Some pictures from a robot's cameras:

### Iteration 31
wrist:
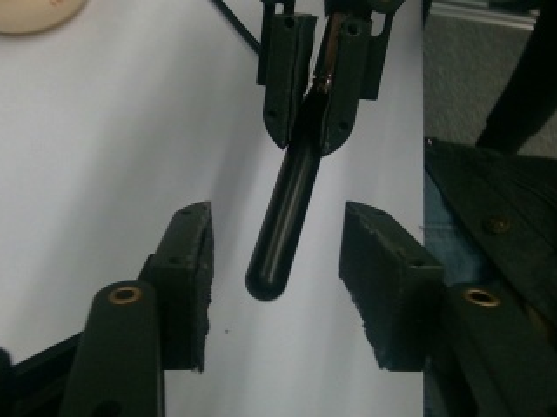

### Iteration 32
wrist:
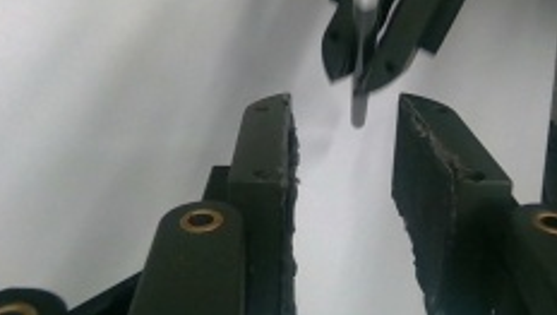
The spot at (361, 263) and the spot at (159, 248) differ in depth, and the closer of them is the spot at (159, 248).
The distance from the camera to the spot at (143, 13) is 24 cm.
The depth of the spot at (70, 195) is 21 cm.
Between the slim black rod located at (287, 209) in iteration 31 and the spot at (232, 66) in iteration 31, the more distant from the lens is the spot at (232, 66) in iteration 31.
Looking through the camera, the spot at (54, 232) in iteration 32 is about 20 cm away.
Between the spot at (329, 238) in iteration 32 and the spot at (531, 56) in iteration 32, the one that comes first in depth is the spot at (329, 238) in iteration 32.
